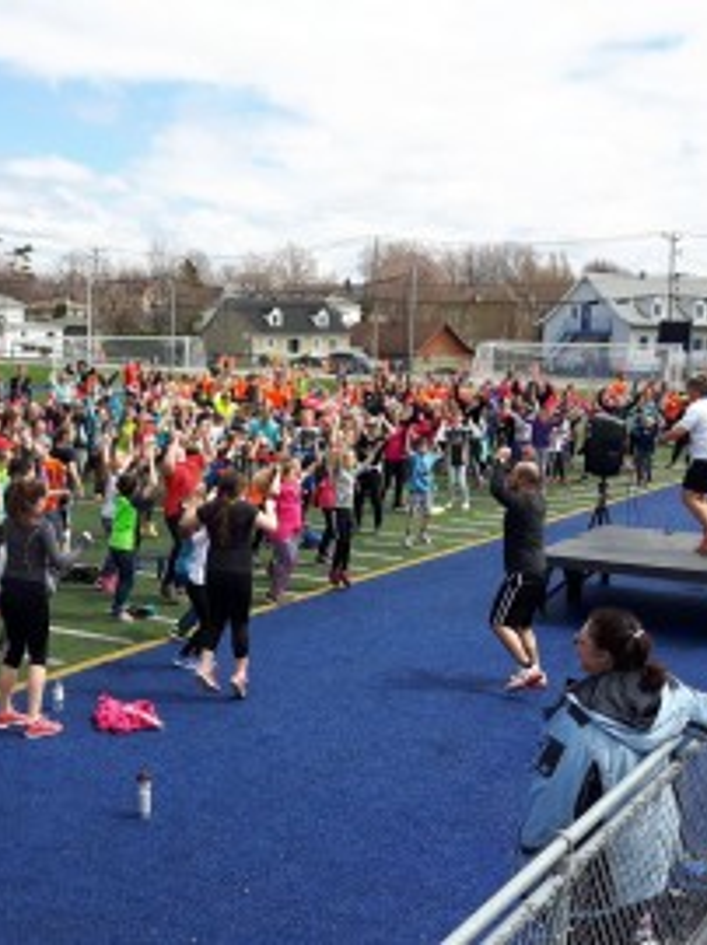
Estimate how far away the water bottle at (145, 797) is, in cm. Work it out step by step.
Edges: (144, 768), (145, 820)
Real size ≈ 30.9 cm
Size in pixels = √((145 - 144)² + (820 - 768)²) = 52 px
Focal length ≈ 1230 px
Depth = focal length × real size / size in pixels = 1230 × 30.9 / 52 = 730.9 cm
